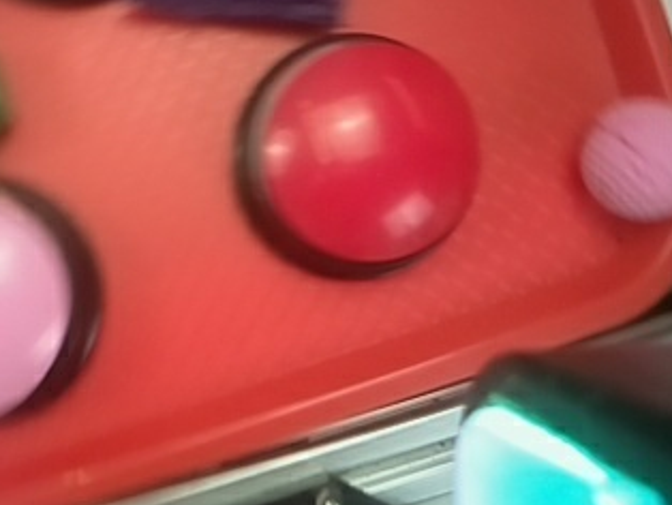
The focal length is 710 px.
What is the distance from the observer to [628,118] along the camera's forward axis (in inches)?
10.19

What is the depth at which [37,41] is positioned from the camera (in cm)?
23.8

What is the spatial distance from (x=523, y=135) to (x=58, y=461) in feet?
0.688

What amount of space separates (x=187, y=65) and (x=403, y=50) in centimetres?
7.7

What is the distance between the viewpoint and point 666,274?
0.280m

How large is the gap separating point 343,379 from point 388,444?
1.08 inches

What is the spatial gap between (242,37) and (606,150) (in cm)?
13.4

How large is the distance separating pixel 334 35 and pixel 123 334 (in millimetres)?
131

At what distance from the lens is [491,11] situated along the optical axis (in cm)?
27.5

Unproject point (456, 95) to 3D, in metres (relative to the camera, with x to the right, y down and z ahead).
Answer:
(0.042, -0.053, 0.248)

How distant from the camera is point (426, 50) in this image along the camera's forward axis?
0.884 ft

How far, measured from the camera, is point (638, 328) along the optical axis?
286 mm

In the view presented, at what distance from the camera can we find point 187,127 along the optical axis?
0.252 m

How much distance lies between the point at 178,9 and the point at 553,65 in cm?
14.4

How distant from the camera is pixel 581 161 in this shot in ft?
0.892

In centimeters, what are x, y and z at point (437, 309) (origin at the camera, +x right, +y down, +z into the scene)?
(3.8, 2.1, 27.4)

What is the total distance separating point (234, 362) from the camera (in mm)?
258

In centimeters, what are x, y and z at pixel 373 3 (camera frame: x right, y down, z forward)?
(1.5, -9.3, 26.5)
